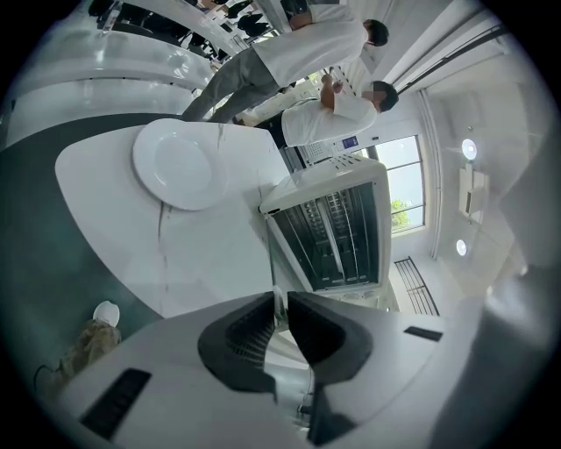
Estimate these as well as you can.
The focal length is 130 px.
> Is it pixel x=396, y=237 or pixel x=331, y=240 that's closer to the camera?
pixel x=331, y=240
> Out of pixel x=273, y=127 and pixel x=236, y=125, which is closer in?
pixel x=236, y=125
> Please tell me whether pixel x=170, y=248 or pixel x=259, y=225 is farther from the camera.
pixel x=259, y=225
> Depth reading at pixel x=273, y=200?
0.267 m
